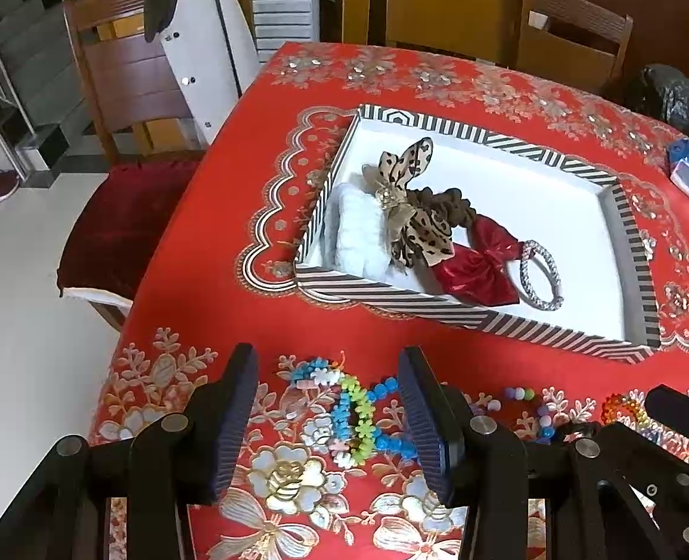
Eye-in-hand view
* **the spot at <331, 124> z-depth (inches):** 16.3
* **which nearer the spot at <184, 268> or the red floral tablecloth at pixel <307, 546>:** red floral tablecloth at pixel <307, 546>
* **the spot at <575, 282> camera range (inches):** 11.9
